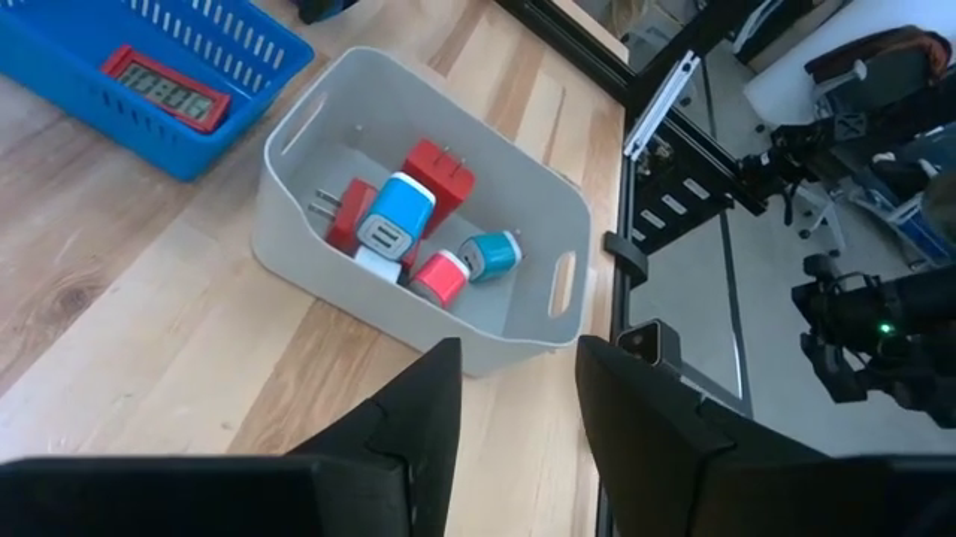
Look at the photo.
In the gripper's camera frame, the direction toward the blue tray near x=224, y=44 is up.
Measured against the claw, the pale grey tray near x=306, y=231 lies left.
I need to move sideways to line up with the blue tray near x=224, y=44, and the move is 17.9cm to the left.
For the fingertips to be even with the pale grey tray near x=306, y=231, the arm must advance 13.6cm.
